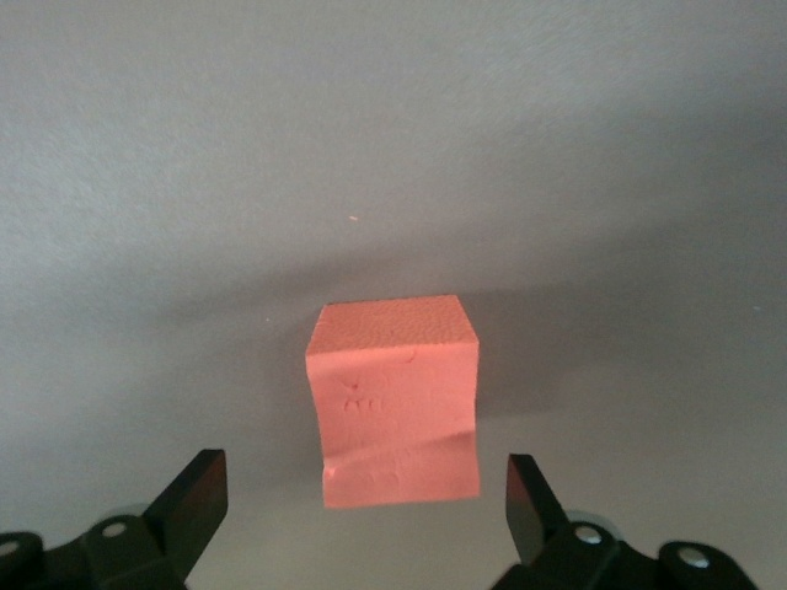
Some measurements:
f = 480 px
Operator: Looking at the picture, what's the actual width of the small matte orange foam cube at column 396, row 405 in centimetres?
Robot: 5.6 cm.
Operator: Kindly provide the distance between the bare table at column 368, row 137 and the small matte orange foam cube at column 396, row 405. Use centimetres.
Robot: 10.9 cm.
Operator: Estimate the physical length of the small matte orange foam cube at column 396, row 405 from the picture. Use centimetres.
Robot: 8.1 cm.
